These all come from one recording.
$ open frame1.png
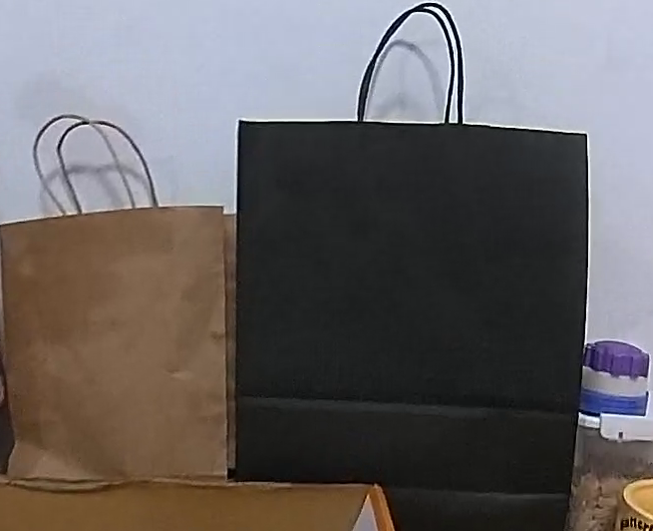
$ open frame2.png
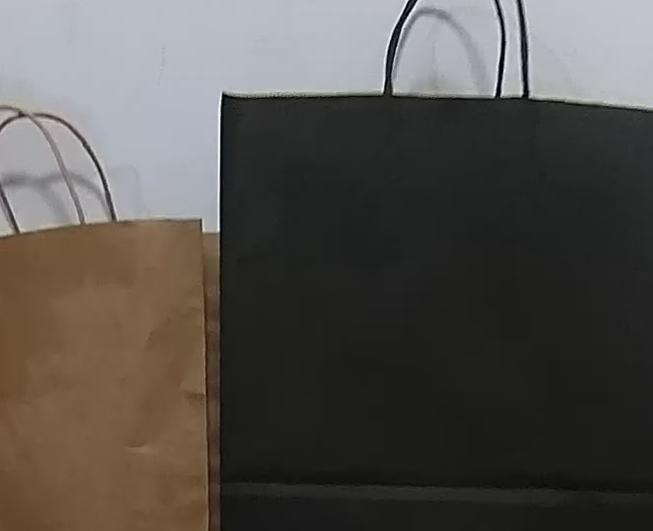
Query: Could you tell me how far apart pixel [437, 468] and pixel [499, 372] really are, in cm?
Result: about 5.8 cm
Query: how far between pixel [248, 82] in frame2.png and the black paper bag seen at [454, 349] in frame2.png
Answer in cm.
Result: about 22.8 cm
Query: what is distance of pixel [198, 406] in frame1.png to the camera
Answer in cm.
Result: about 57.7 cm
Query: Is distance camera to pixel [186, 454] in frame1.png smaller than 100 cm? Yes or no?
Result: yes
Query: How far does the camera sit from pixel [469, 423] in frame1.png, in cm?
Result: about 52.2 cm
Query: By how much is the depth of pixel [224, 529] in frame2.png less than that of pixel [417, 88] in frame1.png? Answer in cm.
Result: 26.1 cm
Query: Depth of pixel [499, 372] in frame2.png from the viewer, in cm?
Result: about 36.4 cm
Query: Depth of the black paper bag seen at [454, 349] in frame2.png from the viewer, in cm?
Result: about 36.6 cm
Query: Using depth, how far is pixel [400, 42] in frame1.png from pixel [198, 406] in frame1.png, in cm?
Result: about 35.3 cm
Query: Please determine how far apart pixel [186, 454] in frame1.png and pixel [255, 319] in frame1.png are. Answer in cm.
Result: about 13.4 cm
